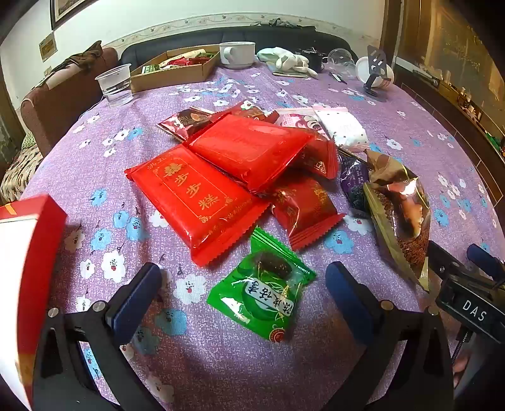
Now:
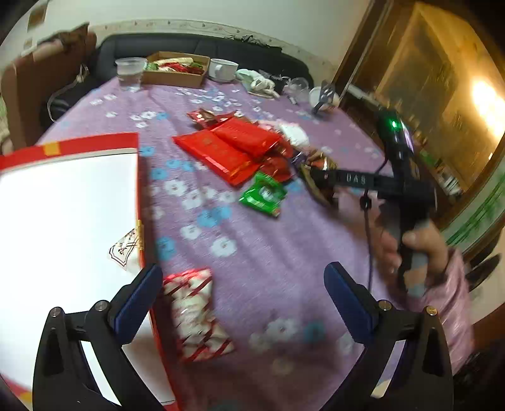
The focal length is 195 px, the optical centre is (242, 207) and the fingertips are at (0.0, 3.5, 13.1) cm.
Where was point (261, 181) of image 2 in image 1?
[256, 256]
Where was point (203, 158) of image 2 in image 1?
[158, 206]
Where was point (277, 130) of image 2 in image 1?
[311, 122]
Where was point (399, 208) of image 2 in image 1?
out of view
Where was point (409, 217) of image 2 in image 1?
out of view
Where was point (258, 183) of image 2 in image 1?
[249, 262]
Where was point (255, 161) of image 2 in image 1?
[257, 198]
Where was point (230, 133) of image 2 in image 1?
[215, 145]
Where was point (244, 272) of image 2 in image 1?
out of view
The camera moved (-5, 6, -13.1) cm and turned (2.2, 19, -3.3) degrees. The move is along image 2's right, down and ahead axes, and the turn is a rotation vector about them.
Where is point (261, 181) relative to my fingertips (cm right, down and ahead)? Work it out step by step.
Match in image 1: (256, 256)
Lens distortion: small
With the camera's turn undone = (256, 256) rotated by (-2.2, -19, 3.3) degrees = (187, 265)
Parallax in y = 265 - 181 = 84 px
Pixels from centre = 265 - 207 = 58 px
Depth = (focal length × move down - pixels from centre × move ahead) / parallax = (195 × 6 - 58 × (-13.1)) / 84 = (1170 - (-759.8)) / 84 = 1929.8 / 84 = 23.0 cm
Right of the camera = (x - centre x) × depth / focal length = (261 - 242) × 23.0 / 195 = 2.2 cm
Down from the camera = (y - centre y) × depth / focal length = (181 - 207) × 23.0 / 195 = -3.1 cm
Offset = (right, down, depth) - fingertips = (2.2, -3.1, 23.0) - (0.0, 3.5, 13.1) = (2.2, -6.6, 9.9) cm
Between the fingers? no
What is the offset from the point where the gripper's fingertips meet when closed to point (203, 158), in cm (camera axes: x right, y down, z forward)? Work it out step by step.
Match in image 1: (158, 206)
Lens distortion: small
With the camera's turn undone = (158, 206) rotated by (-2.2, -19, 3.3) degrees = (65, 206)
Parallax in x = 65 - 203 = -138 px
Pixels from centre = 65 - 242 = -177 px
Depth = (focal length × move right - pixels from centre × move ahead) / parallax = (195 × (-5) - (-177) × (-13.1)) / (-138) = (-975 - 2318.7) / (-138) = -3293.7 / (-138) = 23.9 cm
Right of the camera ≈ -4.9 cm
Down from the camera ≈ -6.2 cm
Offset = (right, down, depth) - fingertips = (-4.9, -6.2, 23.9) - (0.0, 3.5, 13.1) = (-4.9, -9.7, 10.8) cm
Between the fingers? no
